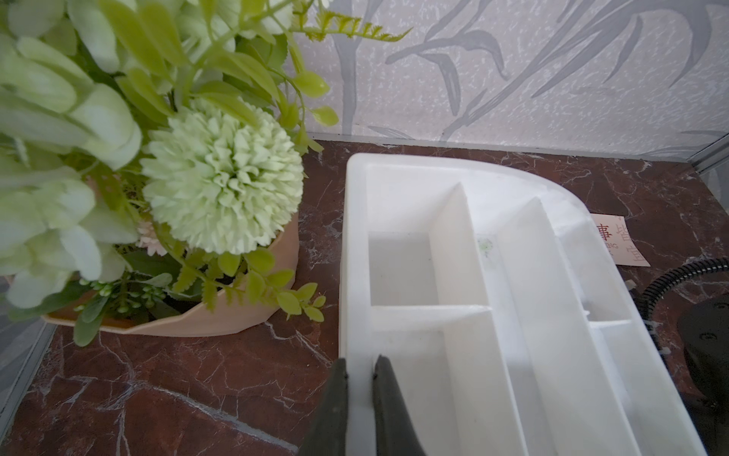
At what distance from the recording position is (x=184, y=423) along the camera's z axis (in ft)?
0.921

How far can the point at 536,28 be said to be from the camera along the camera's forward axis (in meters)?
0.378

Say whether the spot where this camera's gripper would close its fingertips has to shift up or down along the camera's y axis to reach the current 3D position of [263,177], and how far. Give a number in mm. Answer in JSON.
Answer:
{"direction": "up", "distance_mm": 69}

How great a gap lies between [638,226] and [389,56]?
535mm

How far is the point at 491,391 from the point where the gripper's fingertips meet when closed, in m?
0.055

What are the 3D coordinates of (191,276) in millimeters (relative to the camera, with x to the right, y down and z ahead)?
(-97, 26, 144)

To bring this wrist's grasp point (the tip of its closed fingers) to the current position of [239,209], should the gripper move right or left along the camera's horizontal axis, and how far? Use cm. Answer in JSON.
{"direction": "left", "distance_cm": 4.9}

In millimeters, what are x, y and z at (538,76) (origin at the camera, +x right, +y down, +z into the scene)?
(300, -240, 437)

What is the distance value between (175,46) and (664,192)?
799 mm

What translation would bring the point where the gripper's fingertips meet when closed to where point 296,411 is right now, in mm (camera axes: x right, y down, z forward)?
(-77, 150, 200)

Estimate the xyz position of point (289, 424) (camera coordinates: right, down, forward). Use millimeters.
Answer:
(-83, 210, 289)

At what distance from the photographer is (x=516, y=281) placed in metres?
0.160

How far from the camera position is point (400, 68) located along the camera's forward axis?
16.57 inches

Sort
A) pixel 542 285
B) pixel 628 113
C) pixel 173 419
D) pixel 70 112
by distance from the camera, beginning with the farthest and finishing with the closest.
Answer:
pixel 628 113, pixel 173 419, pixel 542 285, pixel 70 112

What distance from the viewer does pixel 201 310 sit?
0.543 feet

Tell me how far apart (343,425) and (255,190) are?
0.271 ft

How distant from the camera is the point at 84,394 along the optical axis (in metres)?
0.283

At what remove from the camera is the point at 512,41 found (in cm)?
39.2

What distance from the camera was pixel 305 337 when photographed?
1.087 ft

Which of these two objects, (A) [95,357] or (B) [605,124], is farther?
(B) [605,124]

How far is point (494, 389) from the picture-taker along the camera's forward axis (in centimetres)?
10.3

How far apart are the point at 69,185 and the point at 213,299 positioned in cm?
8.7

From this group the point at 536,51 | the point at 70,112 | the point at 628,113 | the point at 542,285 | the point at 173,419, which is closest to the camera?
the point at 70,112

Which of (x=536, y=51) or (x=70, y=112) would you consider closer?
(x=70, y=112)

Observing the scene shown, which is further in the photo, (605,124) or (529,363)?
(605,124)

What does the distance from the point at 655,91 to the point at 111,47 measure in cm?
74.7
